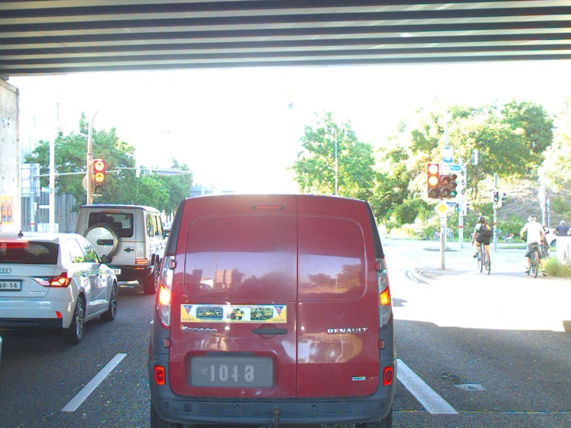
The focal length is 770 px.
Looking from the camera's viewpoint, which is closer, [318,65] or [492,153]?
[318,65]

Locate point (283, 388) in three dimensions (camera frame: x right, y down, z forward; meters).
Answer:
(-0.02, 1.09, 5.02)

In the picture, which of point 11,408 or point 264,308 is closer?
point 264,308

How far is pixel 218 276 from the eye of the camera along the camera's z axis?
507cm

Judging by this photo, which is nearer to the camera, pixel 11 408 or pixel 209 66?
pixel 11 408

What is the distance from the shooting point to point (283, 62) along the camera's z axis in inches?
750

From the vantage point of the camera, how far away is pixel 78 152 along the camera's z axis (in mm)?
75284

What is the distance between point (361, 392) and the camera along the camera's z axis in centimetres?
508

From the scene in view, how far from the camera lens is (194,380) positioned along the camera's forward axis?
4.92 meters

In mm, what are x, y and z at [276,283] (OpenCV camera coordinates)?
(-64, 435, 5043)

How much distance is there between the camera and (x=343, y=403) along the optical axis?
5.02 m

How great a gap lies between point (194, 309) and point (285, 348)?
661 millimetres

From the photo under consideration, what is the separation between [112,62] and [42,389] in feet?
40.3

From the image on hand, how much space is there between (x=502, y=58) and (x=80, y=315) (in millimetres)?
12563

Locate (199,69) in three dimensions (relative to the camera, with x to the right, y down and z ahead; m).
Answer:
(-2.16, -3.44, 19.19)

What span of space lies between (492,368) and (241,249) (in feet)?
15.7

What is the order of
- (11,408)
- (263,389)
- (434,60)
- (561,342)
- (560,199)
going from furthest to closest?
(560,199) → (434,60) → (561,342) → (11,408) → (263,389)

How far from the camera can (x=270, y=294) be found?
503 centimetres

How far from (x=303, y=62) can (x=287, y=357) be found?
14710mm

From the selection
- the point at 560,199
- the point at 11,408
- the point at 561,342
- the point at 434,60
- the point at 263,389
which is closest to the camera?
the point at 263,389

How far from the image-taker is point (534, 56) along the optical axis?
60.5ft

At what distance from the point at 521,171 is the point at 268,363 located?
70.8 m

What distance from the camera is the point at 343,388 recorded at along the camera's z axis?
5060mm
